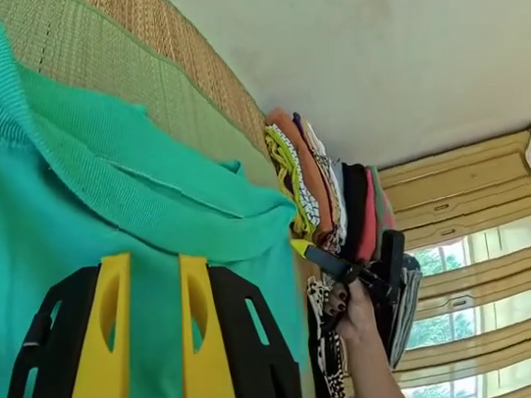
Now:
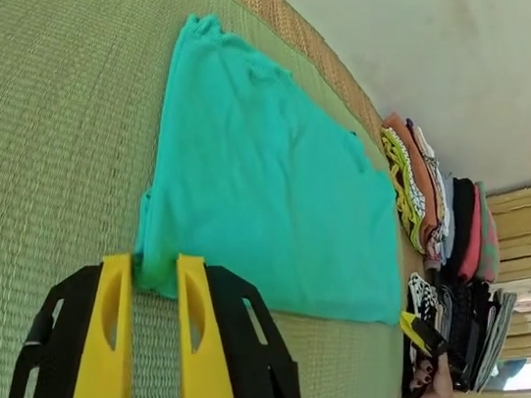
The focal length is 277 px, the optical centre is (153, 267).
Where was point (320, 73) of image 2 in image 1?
[191, 79]
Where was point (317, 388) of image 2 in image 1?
out of view
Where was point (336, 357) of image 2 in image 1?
out of view
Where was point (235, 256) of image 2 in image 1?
out of view
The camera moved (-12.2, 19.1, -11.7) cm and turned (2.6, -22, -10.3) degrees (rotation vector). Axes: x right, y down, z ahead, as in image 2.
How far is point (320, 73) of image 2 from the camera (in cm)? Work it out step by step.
In image 1: (191, 79)
Lens distortion: too large to triangulate
Depth ≈ 55.8 cm
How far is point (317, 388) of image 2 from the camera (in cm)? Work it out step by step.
In image 1: out of view, so can't triangulate
Depth ≈ 35.5 cm
